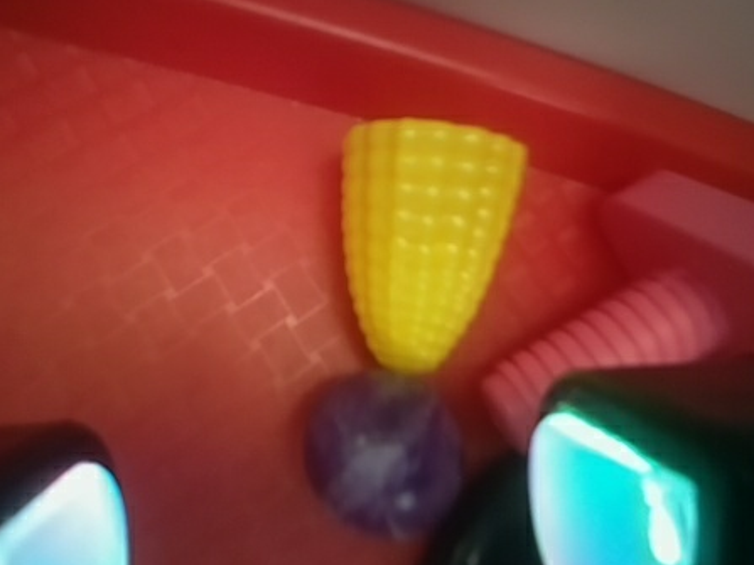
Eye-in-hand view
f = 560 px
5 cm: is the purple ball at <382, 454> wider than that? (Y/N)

N.

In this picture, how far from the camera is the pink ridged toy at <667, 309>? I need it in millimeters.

96 mm.

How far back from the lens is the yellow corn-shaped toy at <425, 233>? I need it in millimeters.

91 mm.

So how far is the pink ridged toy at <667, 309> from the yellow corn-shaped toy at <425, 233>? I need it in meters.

0.046 m.

